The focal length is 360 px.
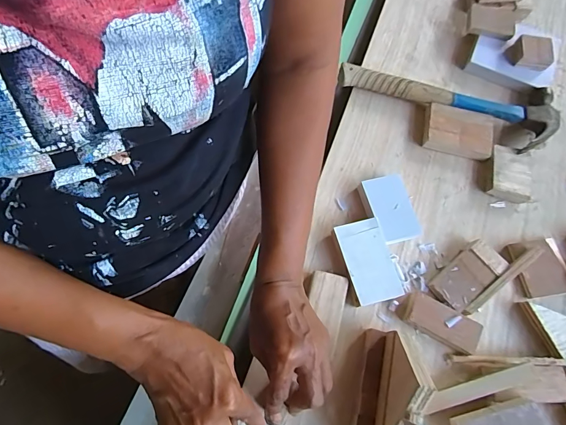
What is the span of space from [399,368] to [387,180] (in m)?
0.218

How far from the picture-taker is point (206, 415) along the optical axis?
248 mm

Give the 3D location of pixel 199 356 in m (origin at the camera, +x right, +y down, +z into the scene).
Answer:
(-0.062, 0.107, 0.264)

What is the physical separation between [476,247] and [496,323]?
0.284ft

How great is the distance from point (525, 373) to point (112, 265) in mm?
420

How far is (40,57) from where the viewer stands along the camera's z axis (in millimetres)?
136

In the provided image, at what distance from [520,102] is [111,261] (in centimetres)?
56.4

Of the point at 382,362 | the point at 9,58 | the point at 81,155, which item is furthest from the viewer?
the point at 382,362

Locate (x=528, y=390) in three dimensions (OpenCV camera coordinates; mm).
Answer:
(246, 180, 393)

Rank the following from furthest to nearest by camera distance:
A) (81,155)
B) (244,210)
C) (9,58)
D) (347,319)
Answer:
(244,210) → (347,319) → (81,155) → (9,58)

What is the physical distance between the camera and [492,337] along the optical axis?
0.427 metres

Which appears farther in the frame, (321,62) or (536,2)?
(536,2)

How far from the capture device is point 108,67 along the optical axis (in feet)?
0.481

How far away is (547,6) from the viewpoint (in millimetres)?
599

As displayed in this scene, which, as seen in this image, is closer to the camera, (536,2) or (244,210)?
(244,210)

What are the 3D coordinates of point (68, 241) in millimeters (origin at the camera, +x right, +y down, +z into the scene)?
(-141, 19, 226)

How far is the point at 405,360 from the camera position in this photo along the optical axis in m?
0.343

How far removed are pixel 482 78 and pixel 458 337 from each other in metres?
0.364

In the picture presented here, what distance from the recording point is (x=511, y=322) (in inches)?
17.13

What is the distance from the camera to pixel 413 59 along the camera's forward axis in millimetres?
549

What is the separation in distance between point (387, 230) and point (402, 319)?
0.099m

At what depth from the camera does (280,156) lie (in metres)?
0.322

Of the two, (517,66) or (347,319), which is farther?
(517,66)
